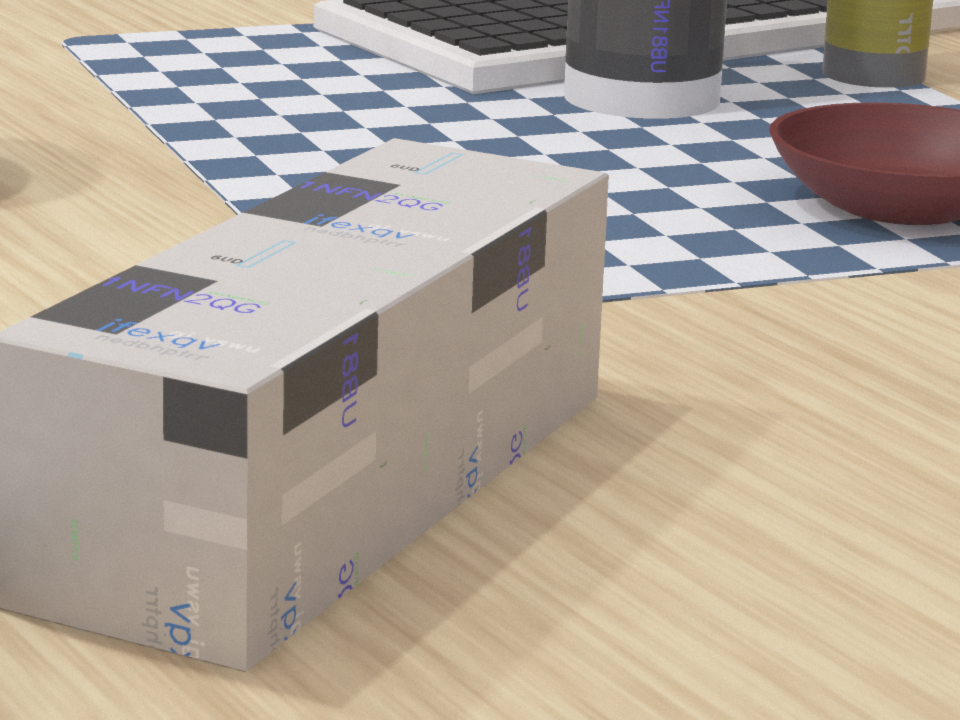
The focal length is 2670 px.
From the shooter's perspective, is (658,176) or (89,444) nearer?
(89,444)

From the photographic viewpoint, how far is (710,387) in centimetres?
79.9

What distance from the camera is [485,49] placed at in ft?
3.678

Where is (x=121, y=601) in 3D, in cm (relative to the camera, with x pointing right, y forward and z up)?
(-8.4, 62.2, -5.6)

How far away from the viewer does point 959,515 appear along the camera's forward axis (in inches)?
28.11

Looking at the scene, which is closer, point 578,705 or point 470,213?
point 578,705

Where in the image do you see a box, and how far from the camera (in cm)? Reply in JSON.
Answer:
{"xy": [293, 396], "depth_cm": 60.9}

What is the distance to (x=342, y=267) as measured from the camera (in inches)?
26.47

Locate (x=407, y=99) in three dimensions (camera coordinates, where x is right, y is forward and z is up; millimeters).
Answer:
(-30, 1104, 108)

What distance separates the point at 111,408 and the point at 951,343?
333 millimetres

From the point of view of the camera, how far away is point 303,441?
61.7cm

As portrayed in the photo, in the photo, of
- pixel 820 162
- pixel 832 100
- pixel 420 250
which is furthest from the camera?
pixel 832 100

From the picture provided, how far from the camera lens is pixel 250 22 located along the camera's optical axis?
123.0cm

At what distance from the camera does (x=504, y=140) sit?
1.049 metres

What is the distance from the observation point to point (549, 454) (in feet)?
2.443

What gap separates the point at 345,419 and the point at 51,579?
0.259 feet

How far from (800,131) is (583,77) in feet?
0.416

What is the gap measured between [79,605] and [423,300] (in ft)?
0.373
